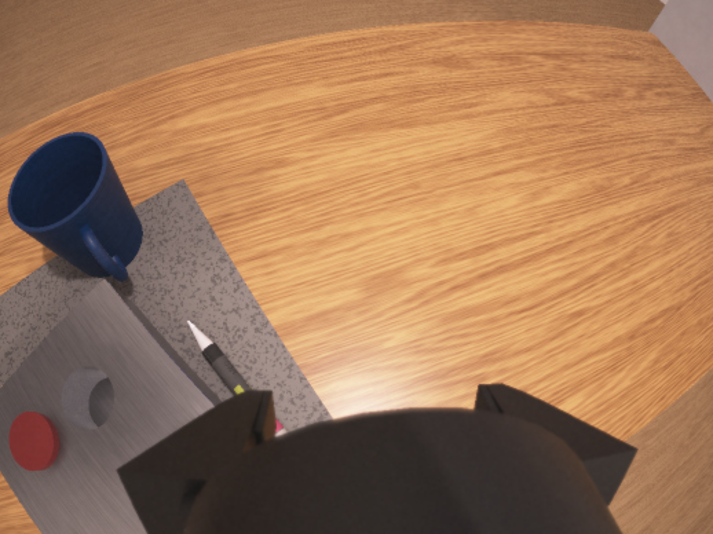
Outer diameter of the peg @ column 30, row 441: 1.7 in
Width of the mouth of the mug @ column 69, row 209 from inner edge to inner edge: 3.5 in
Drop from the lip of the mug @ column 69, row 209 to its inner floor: 4.3 in
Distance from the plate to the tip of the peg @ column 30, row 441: 0.3 in
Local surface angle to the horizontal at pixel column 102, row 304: 0 degrees
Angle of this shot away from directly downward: 25 degrees
